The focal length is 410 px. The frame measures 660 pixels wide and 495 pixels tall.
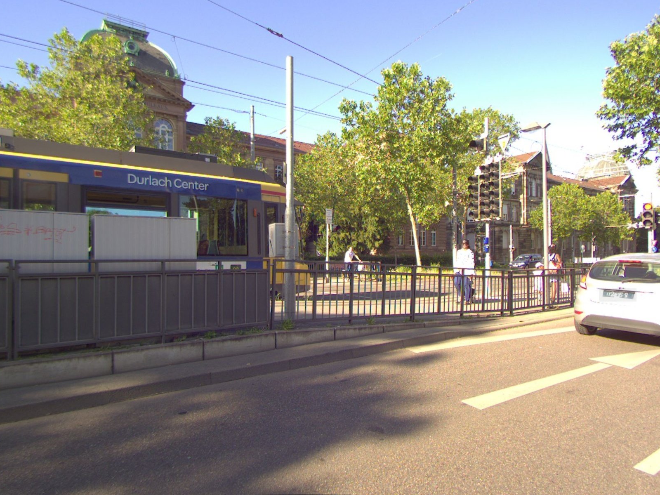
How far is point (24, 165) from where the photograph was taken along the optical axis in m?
6.77

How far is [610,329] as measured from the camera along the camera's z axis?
25.5ft

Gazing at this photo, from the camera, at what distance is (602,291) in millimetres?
6982

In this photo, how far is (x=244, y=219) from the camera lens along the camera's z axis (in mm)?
9334

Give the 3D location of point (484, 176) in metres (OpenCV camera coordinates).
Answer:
(4.66, -2.07, 12.63)

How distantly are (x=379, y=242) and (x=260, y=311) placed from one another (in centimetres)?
4540

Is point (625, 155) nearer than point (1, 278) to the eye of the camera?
No

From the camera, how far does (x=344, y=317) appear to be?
622 cm

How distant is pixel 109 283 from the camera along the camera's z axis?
4307 millimetres

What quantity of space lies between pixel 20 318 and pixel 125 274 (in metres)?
1.02

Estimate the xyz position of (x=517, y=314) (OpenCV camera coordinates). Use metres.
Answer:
(3.94, 1.37, 8.79)

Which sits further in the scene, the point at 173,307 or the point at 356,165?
the point at 356,165

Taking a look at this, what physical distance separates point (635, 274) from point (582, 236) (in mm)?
81304

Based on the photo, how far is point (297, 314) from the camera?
270 inches

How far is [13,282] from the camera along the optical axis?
3772mm

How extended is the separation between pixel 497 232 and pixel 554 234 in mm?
19965

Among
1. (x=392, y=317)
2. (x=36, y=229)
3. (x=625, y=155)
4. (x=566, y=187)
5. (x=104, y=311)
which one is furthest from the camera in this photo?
(x=566, y=187)

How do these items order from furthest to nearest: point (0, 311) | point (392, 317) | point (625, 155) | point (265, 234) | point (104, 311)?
point (625, 155) → point (392, 317) → point (265, 234) → point (104, 311) → point (0, 311)

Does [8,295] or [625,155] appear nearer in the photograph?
[8,295]

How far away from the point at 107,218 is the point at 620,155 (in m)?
22.9

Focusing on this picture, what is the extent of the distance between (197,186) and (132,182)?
132 centimetres

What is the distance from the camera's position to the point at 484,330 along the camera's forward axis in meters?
7.37

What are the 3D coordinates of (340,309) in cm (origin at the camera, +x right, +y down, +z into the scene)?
(20, 114, 776)
